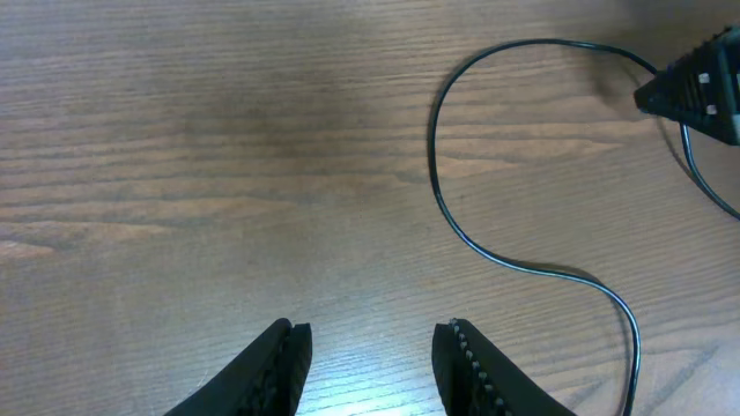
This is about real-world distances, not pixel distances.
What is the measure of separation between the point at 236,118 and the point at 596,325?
0.323m

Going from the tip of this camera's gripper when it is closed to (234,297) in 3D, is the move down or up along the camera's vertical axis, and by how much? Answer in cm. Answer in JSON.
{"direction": "down", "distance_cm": 2.8}

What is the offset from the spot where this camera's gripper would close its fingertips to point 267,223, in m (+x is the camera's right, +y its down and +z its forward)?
(-0.075, -0.023, 0.176)

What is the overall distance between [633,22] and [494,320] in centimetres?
31.6

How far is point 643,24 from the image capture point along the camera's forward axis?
0.359 m

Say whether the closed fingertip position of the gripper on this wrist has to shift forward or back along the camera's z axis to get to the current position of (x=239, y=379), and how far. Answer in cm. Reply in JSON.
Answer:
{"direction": "back", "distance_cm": 3.1}

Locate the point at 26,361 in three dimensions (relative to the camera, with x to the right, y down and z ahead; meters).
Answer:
(-0.217, 0.096, 0.233)

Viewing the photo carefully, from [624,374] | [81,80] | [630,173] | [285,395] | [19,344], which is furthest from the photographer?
[630,173]

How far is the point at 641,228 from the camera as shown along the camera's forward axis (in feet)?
1.046

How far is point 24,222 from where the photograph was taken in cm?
24.7

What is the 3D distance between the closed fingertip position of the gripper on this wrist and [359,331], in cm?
18.1

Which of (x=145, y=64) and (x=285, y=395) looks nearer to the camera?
(x=285, y=395)

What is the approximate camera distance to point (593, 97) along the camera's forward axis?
0.335 m

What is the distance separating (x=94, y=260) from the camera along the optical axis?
24.9 cm

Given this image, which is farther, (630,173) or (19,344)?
(630,173)

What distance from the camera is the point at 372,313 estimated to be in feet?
0.891

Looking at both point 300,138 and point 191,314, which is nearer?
point 191,314

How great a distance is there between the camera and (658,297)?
310 mm

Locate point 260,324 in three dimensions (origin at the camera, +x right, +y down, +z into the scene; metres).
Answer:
(-0.077, 0.080, 0.259)

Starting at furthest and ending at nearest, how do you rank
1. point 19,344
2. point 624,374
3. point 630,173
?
1. point 630,173
2. point 624,374
3. point 19,344

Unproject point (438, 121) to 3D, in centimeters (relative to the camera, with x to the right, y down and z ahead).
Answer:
(5.4, -7.1, 30.7)

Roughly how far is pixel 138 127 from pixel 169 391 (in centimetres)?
18.3

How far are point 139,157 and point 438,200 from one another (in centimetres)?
22.1

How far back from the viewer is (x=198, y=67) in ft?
0.930

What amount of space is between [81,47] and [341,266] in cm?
24.9

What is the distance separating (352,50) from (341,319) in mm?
212

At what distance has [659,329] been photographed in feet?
1.001
